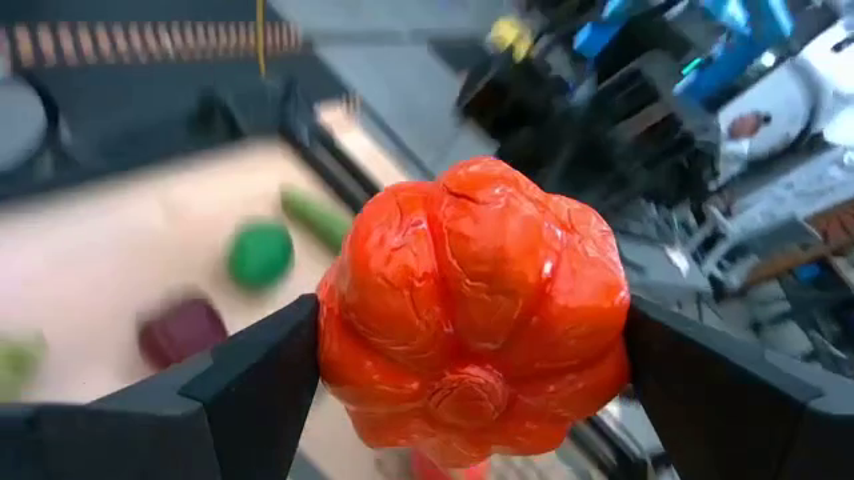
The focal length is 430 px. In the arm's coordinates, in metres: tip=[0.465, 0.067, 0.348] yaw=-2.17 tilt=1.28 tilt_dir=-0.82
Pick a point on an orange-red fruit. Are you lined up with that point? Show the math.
Orange-red fruit: pixel (475, 310)
Going straight down, the gripper lands at: (470, 319)
Gap right in the image ~ -0.016 m
Gap up in the image ~ -0.017 m (measured parallel to the ground, though from here the point appears above the landing spot)
Image right, in the arm's axes = (cos(yaw), sin(yaw)) = (cos(-2.17), sin(-2.17)) = (-0.564, -0.826)
Image up, in the arm's axes = (-sin(yaw), cos(yaw)) = (0.826, -0.564)
Move = gap right * image right + gap up * image up = -0.016 * (-0.564, -0.826) + (-0.017) * (0.826, -0.564) = (-0.005, 0.023) m
Target = tip + move = (0.465, 0.067) + (-0.005, 0.023) = (0.460, 0.090) m
Distance to move = sqrt((-0.005)**2 + 0.023**2) = 0.024 m
Lined up (within 0.02 m)? 0.024 >= 0.02, so no
